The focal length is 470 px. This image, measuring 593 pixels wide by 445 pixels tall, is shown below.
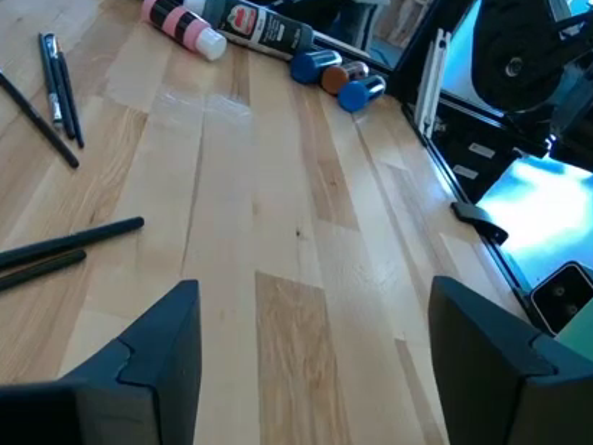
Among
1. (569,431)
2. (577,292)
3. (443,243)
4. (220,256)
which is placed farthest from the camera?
(443,243)

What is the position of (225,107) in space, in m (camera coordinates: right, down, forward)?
(-0.066, -0.107, 0.433)

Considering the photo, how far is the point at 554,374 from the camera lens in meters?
0.066

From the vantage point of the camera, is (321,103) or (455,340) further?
(321,103)

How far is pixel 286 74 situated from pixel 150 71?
0.201 metres

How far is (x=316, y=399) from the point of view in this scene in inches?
9.00

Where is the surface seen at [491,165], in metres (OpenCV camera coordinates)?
(0.312, -0.092, 0.775)

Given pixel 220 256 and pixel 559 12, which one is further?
pixel 559 12

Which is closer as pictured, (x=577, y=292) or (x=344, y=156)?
(x=577, y=292)

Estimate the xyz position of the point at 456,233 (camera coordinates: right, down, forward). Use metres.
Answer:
(0.145, 0.010, 0.437)

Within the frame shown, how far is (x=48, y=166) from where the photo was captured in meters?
0.269

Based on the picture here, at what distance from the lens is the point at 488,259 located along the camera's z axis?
423 millimetres

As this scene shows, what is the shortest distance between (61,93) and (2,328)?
203 mm

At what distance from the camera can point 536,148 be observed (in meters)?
0.773

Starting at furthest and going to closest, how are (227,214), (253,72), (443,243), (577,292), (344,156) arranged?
1. (253,72)
2. (344,156)
3. (443,243)
4. (577,292)
5. (227,214)

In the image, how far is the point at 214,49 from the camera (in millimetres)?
492

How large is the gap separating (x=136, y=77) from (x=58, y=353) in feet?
0.939

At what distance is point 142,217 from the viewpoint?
26.3 centimetres

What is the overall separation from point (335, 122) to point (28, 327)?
39.9 cm

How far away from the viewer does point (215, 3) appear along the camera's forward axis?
543mm

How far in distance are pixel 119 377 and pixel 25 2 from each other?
0.485 m

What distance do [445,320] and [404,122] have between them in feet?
1.852

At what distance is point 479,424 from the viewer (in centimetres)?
7.8
